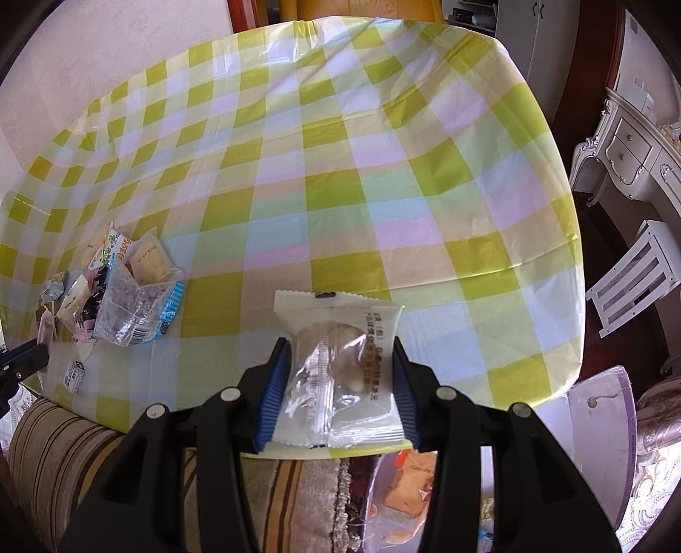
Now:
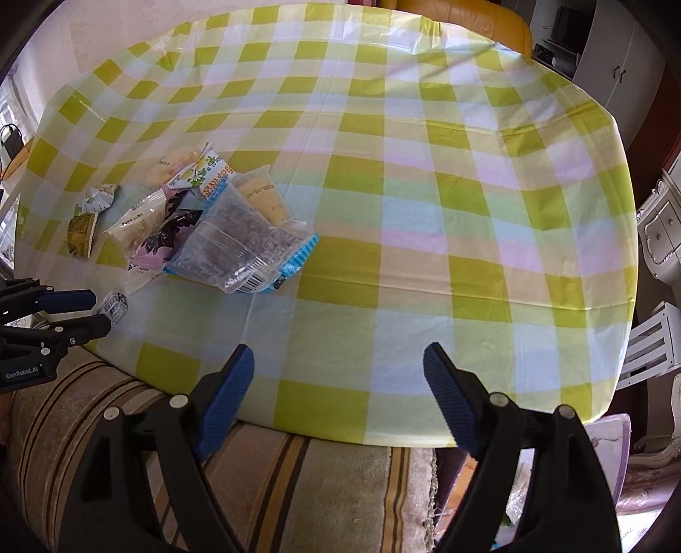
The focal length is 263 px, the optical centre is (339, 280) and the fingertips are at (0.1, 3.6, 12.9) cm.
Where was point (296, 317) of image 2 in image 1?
[181, 355]
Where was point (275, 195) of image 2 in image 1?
[157, 255]
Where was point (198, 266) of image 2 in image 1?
[102, 330]
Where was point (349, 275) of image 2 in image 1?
[218, 307]
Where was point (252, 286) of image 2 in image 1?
[140, 336]
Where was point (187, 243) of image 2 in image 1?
[98, 314]
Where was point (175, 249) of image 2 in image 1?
[95, 320]
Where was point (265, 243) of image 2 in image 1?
[136, 302]
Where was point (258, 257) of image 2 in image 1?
[133, 314]
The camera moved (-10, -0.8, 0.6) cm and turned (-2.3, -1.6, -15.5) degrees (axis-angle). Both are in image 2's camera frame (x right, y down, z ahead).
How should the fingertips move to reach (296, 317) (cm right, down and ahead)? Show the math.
Match in image 1: (181, 355)
Lens distortion: too large to triangulate
Depth by eye ≈ 17.2 cm
Right of the camera = (x − centre x) × depth / focal length = (296 − 339) × 17.2 / 263 = -2.8 cm
Down from the camera = (y − centre y) × depth / focal length = (317 − 280) × 17.2 / 263 = 2.4 cm
From the fingertips = (right, down, depth) − fingertips = (-2.8, 2.4, 17.2) − (0.1, 3.6, 12.9) = (-2.9, -1.2, 4.3) cm
Would closing now pinch that exact spot? no
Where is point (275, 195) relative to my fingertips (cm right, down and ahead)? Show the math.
Match in image 1: (157, 255)
Lens distortion: too large to triangulate
Depth by eye ≈ 20.0 cm
Right of the camera ≈ -5.2 cm
Down from the camera ≈ -6.8 cm
From the fingertips = (right, down, depth) − fingertips = (-5.2, -6.8, 20.0) − (0.1, 3.6, 12.9) = (-5.3, -10.4, 7.1) cm
Would closing now pinch that exact spot? no
